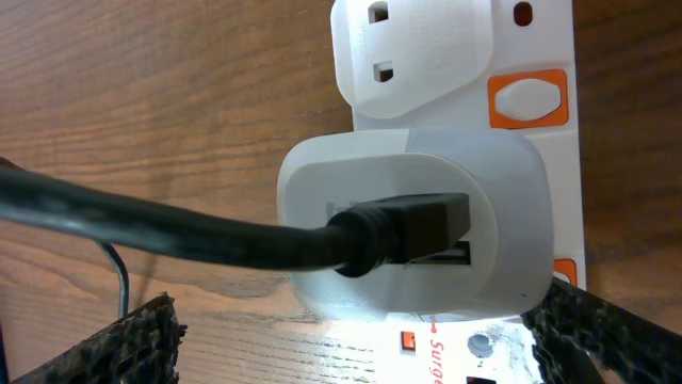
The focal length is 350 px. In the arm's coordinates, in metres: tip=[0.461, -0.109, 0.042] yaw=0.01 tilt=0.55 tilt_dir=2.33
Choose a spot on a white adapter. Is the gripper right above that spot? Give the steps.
White adapter: pixel (358, 166)
Spot straight below the gripper: (337, 317)
Error right in the picture ≈ 0.008 m
Error up in the picture ≈ 0.041 m
Picture right, in the arm's axes = (cos(yaw), sin(yaw)) = (cos(0.01), sin(0.01)) = (1.000, 0.010)
Picture up, in the arm's axes = (-sin(yaw), cos(yaw)) = (-0.010, 1.000)
Move = error right × picture right + error up × picture up = 0.008 × (1.000, 0.010) + 0.041 × (-0.010, 1.000) = (0.008, 0.041) m
Goal = tip + move = (0.461, -0.109) + (0.008, 0.041) = (0.469, -0.068) m
Length of the move = √(0.008² + 0.041²) = 0.042 m
Lined up (within 0.02 m)? 0.042 ≥ 0.02, so no
